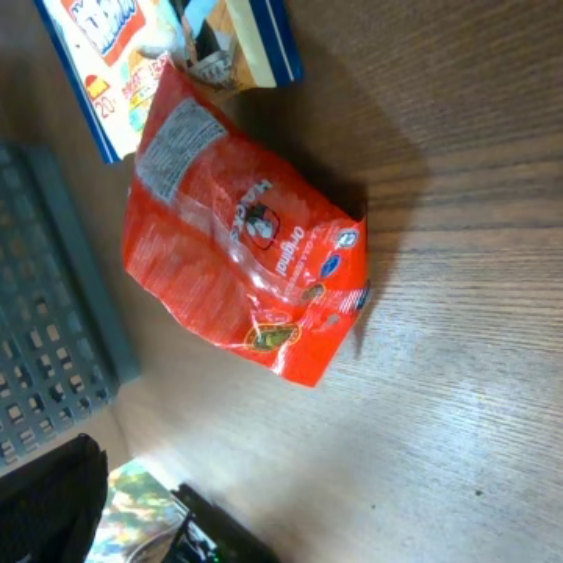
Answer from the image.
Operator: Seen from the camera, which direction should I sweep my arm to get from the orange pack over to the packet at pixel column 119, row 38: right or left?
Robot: Left.
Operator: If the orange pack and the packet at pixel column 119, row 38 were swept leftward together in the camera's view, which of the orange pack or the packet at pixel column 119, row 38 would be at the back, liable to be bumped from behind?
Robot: The orange pack.
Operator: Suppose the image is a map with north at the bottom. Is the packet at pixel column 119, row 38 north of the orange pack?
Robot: No.
